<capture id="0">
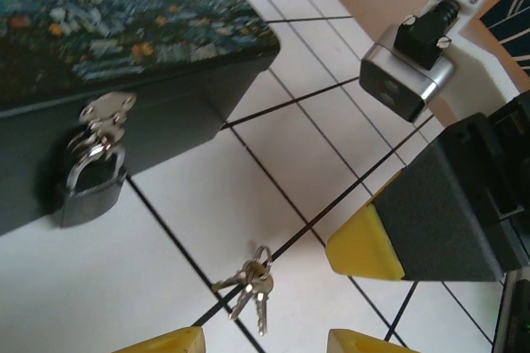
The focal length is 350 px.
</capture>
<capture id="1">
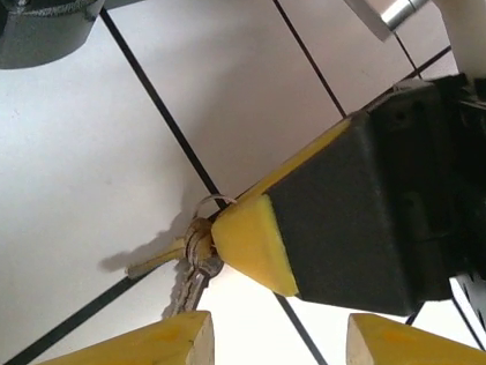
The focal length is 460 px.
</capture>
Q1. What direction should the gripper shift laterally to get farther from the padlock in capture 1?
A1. Right

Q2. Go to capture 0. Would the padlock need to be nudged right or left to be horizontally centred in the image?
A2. Right

